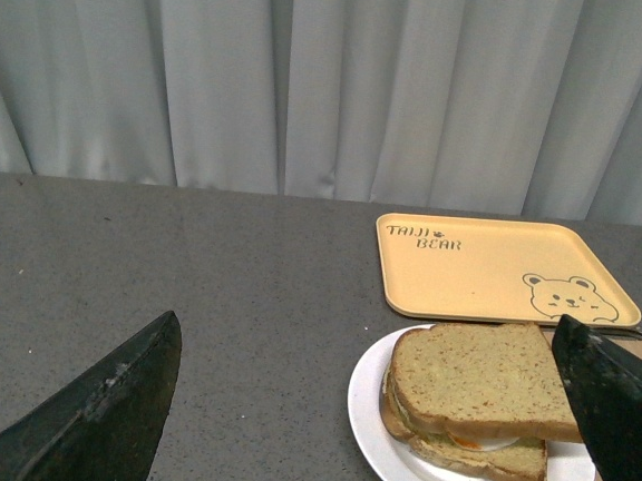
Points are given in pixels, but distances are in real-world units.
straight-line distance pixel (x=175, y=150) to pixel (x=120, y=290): 287 mm
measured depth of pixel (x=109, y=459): 71 mm
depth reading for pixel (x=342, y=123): 681 mm
